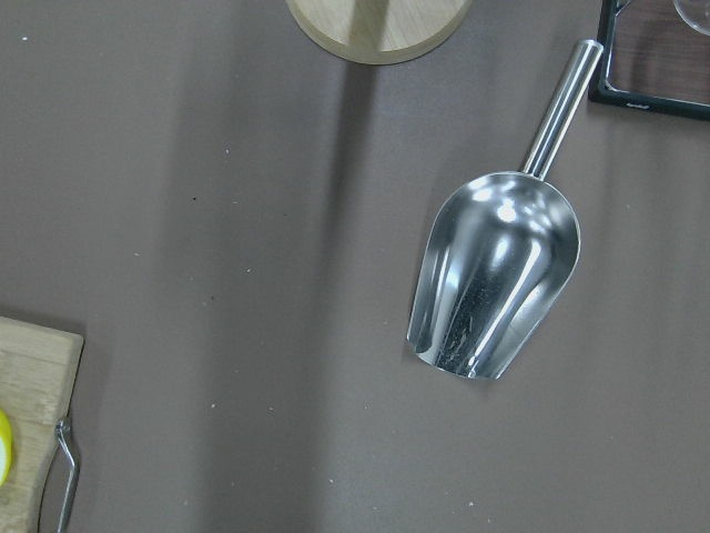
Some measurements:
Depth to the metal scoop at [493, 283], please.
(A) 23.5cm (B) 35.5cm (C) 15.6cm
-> B
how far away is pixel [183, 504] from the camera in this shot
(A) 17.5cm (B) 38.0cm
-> B
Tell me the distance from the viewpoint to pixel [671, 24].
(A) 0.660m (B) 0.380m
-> B
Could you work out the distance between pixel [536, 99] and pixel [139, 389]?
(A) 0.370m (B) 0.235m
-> A
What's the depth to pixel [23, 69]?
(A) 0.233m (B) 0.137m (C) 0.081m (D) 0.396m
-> D
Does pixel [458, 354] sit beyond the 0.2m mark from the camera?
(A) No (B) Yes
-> B
